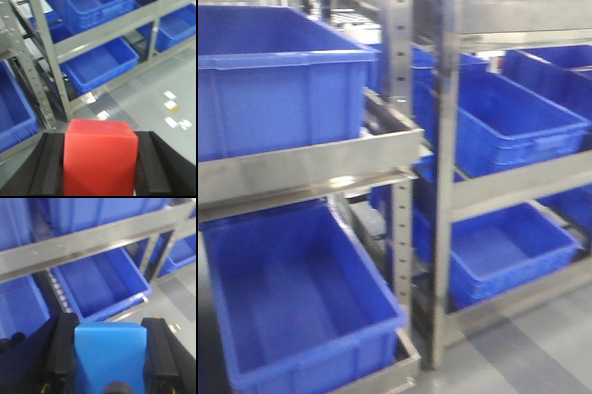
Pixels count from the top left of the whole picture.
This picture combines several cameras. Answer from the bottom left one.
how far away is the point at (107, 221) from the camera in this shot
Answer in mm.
About 520 millimeters from the camera.
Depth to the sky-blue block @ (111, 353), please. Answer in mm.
Close to 103 millimeters.
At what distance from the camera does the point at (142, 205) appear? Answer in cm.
Maybe 53.1 centimeters.
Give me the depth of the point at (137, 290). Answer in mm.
It's 942 millimeters away.
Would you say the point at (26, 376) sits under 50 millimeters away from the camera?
no
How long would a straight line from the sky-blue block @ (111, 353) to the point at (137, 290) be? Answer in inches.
33.8 inches or so.
